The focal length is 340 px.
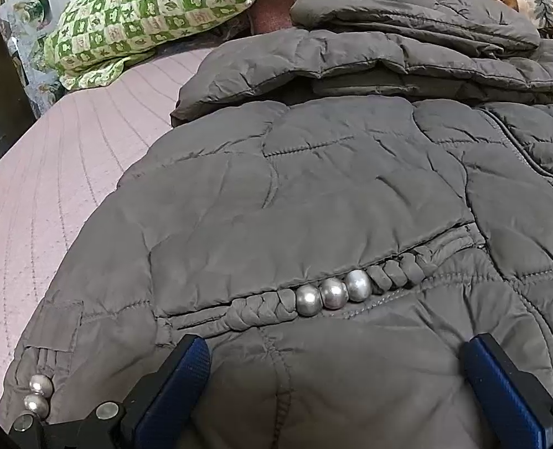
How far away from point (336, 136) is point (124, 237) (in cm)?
12.7

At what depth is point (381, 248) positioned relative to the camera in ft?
0.41

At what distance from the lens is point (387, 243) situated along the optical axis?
0.410ft

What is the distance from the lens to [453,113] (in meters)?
0.20

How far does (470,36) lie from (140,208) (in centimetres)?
27.5

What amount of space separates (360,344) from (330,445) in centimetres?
3.5

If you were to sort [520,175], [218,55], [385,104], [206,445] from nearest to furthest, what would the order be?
[206,445], [520,175], [385,104], [218,55]

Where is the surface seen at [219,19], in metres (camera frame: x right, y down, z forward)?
(-0.124, -0.385, 0.559)

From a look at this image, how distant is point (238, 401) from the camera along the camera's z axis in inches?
3.77

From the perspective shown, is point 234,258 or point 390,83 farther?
point 390,83

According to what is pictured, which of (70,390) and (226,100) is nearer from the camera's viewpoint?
(70,390)

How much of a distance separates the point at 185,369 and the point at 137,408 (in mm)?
23

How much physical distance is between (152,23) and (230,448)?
2.238 ft

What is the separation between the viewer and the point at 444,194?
0.448 feet

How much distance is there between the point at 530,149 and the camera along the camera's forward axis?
158mm

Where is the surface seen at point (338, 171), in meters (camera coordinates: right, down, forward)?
(0.030, -0.026, 0.164)

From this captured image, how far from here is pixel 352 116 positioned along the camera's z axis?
0.21 m

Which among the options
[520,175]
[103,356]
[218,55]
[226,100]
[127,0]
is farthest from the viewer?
[127,0]

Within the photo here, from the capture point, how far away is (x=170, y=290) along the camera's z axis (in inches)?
5.17

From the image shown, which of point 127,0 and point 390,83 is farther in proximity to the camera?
point 127,0

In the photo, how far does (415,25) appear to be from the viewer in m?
0.23

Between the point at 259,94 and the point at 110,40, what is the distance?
0.53 m

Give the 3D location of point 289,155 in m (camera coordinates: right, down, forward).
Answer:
(0.006, -0.038, 0.185)
